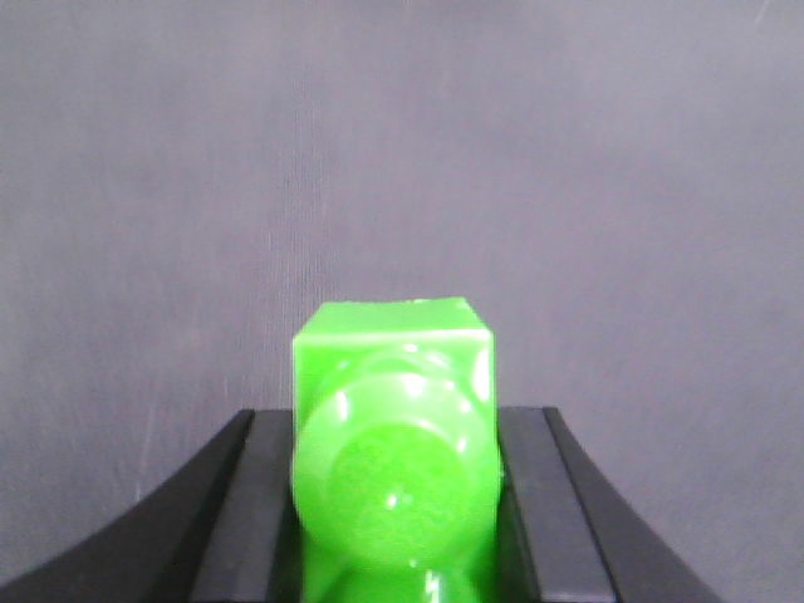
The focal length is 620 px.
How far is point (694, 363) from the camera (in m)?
0.372
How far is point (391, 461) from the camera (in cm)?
8.5
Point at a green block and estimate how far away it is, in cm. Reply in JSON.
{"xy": [397, 470], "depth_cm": 8.5}
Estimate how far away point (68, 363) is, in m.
0.331
